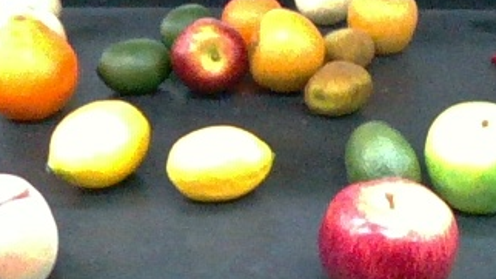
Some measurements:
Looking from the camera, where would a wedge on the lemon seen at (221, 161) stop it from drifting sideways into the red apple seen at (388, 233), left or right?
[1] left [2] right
[2]

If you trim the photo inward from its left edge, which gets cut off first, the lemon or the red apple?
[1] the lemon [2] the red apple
[1]

